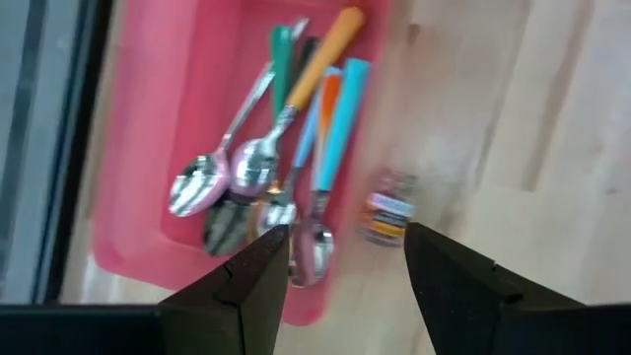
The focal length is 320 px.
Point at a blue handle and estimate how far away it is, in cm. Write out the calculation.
Position in the image: (358, 67)
Endpoints: (326, 190), (359, 59)
Size in pixels = sqrt((359 - 326)^2 + (190 - 59)^2) = 135 px
Actual size: about 10.9 cm
Depth = focal length * actual size / size in pixels = 320 * 10.9 / 135 = 25.8 cm
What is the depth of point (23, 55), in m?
0.303
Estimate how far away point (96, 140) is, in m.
0.311
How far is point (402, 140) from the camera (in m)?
0.269
